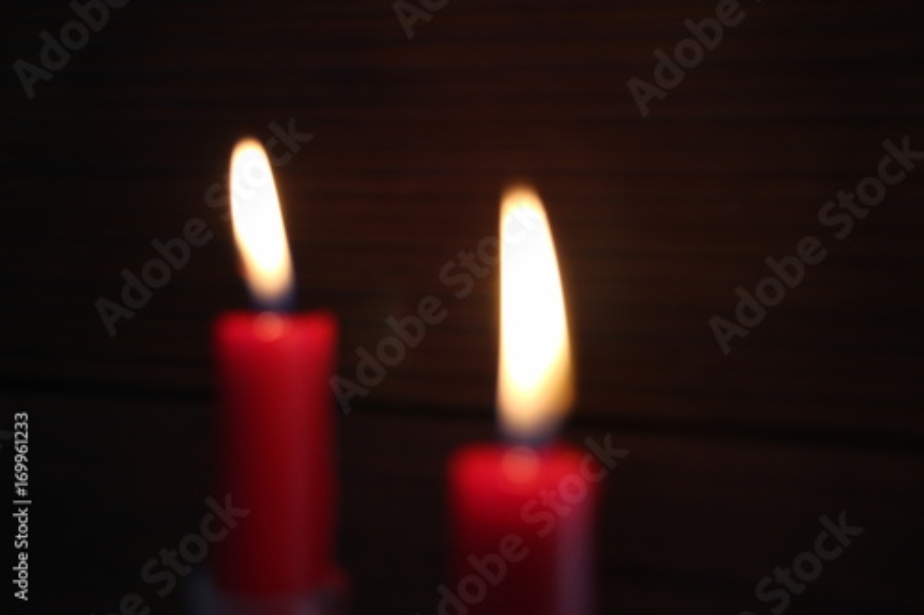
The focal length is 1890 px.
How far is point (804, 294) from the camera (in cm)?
40.2
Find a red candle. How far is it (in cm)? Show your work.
Pixel: (274, 410)
Edges: (259, 144), (285, 595)
Apparent span = sqrt((285 - 259)**2 + (595 - 144)**2) = 452 px
Real span ~ 7.9 cm
Distance = focal length * real span / apparent span = 1890 * 7.9 / 452 = 33.0 cm
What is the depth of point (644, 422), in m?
0.416
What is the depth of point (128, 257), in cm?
46.8
